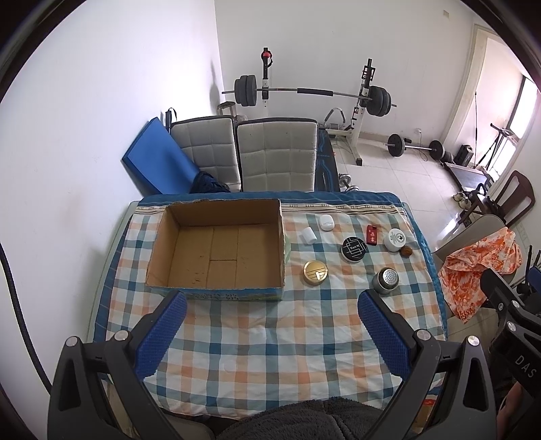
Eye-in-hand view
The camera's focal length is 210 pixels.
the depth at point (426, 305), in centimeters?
46 centimeters
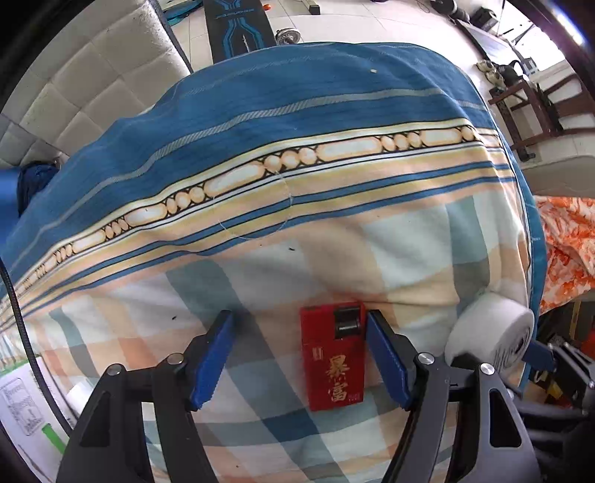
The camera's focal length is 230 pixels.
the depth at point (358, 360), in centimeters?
11 centimeters
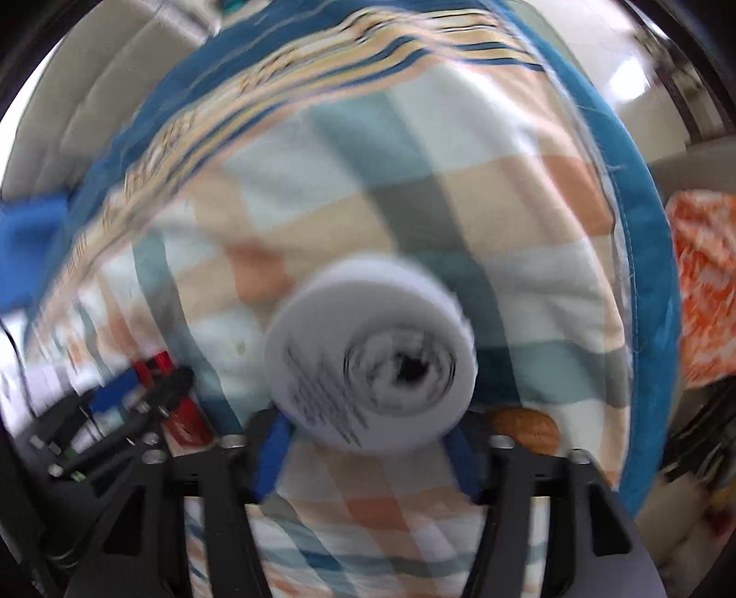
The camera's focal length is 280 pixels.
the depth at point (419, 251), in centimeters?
9 centimeters
